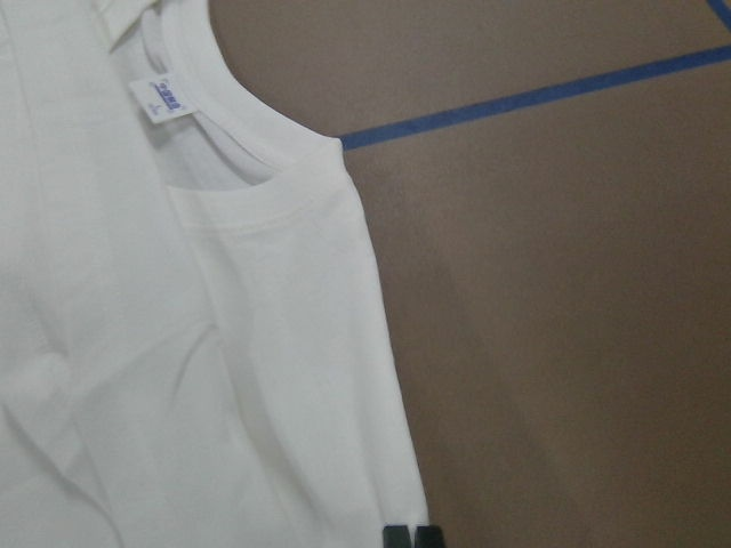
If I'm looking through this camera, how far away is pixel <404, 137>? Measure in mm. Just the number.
276

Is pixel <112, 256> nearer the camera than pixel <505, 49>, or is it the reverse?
pixel <112, 256>

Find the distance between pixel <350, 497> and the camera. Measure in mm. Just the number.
191

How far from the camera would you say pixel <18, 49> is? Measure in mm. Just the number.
285

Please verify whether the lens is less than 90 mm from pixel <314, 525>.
nope

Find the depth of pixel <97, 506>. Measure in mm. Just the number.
196

